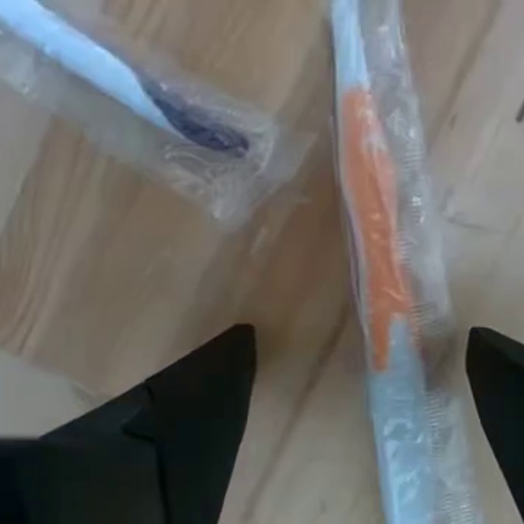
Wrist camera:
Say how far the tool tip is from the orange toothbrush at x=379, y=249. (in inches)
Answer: 0.9
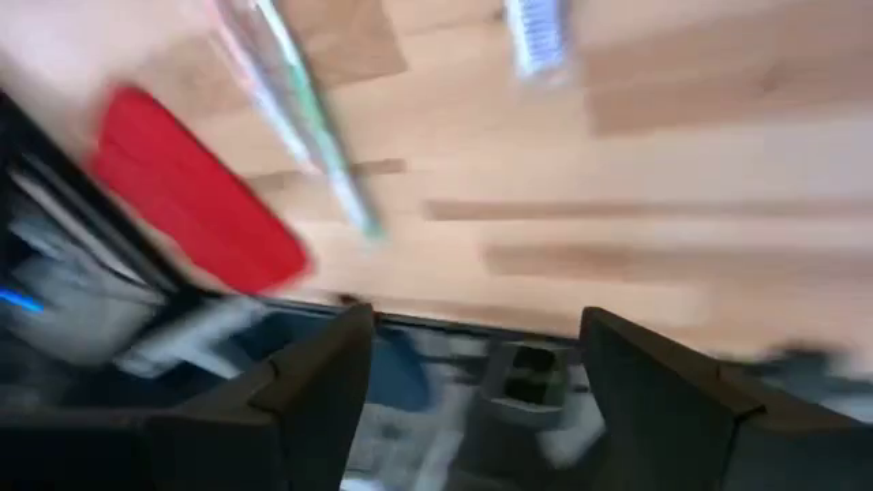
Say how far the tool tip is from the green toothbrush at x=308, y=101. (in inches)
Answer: 6.9
